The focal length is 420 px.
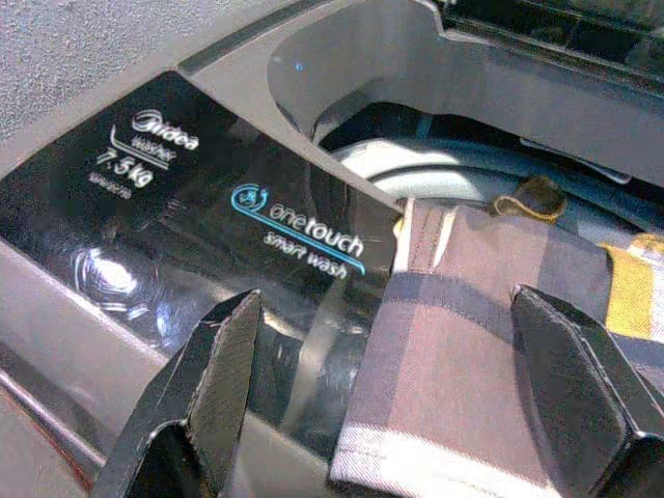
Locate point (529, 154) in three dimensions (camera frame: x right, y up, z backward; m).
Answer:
(0.177, 0.088, -0.387)

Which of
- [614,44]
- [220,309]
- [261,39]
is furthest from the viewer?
[614,44]

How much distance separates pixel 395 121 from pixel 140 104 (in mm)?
259

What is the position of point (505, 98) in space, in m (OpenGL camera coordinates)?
(0.137, 0.123, -0.341)

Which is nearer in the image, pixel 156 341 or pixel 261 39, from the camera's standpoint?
pixel 156 341

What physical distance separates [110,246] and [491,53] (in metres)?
0.318

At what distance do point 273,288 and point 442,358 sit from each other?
49 mm

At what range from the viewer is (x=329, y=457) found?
9.8cm

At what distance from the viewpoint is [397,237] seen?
0.427ft

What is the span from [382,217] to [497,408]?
0.209 feet

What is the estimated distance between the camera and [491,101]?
0.347 m

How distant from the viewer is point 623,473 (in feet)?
0.225

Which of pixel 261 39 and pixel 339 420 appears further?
pixel 261 39

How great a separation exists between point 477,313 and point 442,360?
0.063 ft

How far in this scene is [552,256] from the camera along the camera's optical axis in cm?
13.1

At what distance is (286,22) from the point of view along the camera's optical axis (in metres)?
0.238

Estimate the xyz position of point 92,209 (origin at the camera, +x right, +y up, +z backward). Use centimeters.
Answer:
(-7.4, 1.2, -12.5)

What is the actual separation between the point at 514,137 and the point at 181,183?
0.327 metres

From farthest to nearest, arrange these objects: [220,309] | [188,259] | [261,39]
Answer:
[261,39] > [188,259] > [220,309]

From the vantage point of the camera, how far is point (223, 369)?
82 mm

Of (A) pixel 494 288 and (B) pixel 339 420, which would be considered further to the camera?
(A) pixel 494 288

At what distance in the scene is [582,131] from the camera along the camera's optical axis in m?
0.332

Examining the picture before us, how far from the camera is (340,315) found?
11.6 cm
